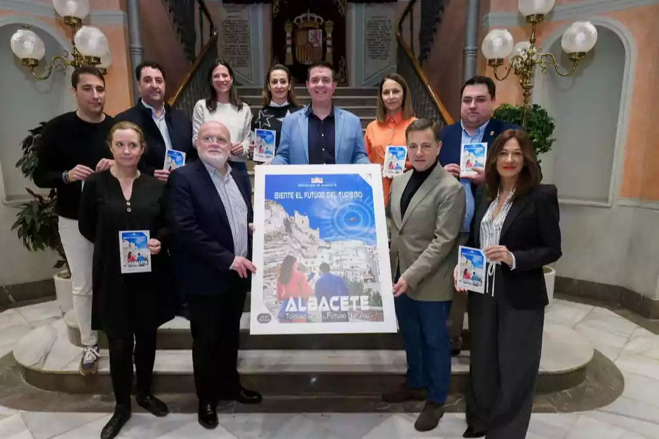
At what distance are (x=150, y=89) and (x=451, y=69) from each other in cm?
476

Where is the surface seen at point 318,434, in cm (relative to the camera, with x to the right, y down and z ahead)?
(-7, 121, 244)

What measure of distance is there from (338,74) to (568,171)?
526cm

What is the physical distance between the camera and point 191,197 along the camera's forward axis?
215 cm

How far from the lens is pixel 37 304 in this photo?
14.7 ft

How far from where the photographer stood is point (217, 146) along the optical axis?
2.15 meters

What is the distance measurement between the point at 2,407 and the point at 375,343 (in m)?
2.47

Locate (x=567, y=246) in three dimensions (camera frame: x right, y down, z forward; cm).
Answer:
(264, 30, 501)

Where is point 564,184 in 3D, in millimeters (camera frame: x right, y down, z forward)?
(2717, -411, 5242)

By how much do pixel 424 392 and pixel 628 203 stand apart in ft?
10.8

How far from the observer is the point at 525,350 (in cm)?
220

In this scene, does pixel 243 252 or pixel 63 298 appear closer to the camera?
pixel 243 252

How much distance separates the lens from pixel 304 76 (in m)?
9.34

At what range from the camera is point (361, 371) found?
9.20ft

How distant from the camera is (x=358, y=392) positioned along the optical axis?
2810mm

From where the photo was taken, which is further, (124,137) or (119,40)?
(119,40)

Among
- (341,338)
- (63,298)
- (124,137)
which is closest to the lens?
(124,137)

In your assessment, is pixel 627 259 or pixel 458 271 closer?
pixel 458 271

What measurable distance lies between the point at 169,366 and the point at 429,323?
1.71m

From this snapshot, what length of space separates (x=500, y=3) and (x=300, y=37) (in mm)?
5094

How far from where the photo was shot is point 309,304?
2096mm

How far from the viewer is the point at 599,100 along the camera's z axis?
16.2 ft

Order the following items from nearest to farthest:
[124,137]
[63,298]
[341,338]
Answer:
[124,137]
[341,338]
[63,298]
